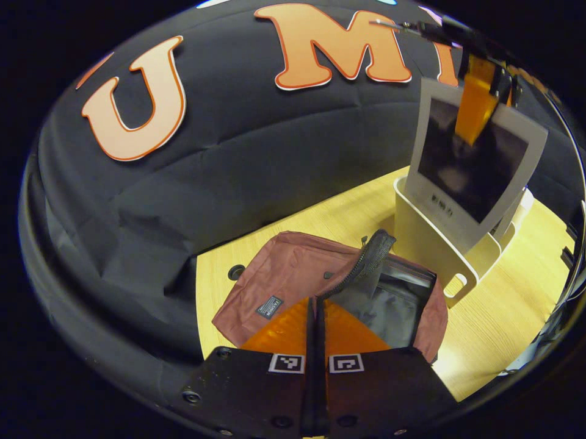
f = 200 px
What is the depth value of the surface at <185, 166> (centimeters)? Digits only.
36

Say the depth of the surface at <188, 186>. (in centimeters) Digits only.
40

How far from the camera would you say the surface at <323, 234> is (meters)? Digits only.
0.52

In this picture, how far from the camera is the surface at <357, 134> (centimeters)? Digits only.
44

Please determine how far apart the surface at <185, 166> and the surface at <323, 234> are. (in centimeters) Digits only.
40

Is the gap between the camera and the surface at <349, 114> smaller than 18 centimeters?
Nope

